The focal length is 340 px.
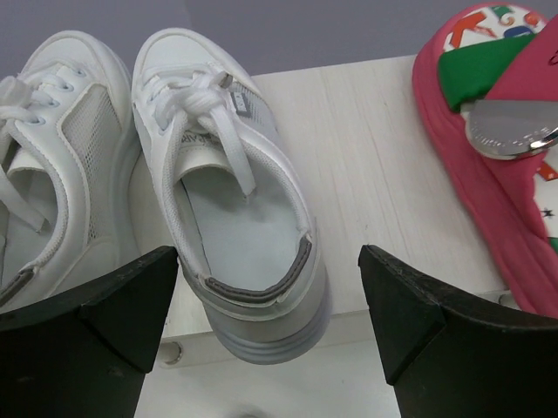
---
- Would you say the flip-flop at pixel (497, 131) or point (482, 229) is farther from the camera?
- point (482, 229)
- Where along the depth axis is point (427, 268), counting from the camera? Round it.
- 20 centimetres
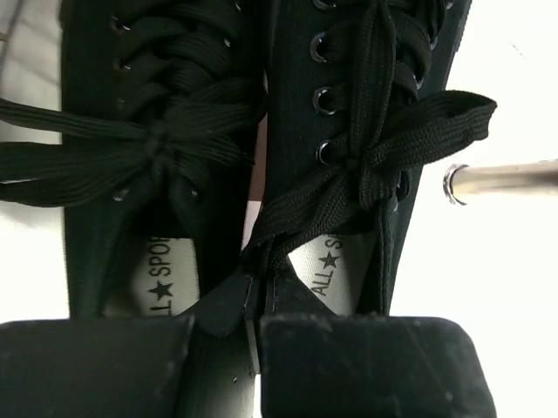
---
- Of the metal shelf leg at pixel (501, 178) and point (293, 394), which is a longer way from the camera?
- the metal shelf leg at pixel (501, 178)
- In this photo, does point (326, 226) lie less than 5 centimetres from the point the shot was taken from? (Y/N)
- N
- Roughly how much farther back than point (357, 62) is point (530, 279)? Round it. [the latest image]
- 24 centimetres
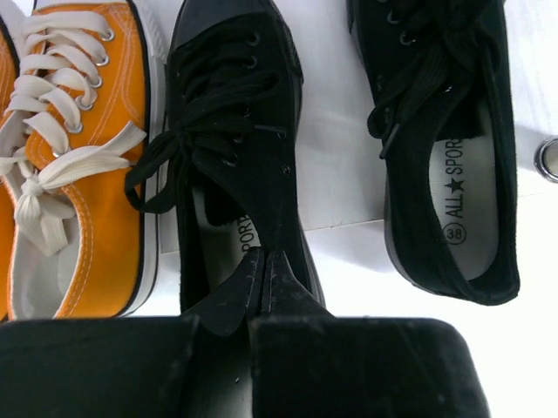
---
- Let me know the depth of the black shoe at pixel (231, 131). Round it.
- 17 centimetres
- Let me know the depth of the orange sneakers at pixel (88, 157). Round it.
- 18 centimetres
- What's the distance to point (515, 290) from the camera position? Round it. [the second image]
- 34 centimetres
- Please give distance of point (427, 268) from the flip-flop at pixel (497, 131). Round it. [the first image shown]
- 8 centimetres
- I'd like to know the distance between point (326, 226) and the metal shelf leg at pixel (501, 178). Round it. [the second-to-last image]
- 14 centimetres
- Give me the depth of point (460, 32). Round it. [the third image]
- 15 centimetres
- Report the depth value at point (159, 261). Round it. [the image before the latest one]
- 15 centimetres
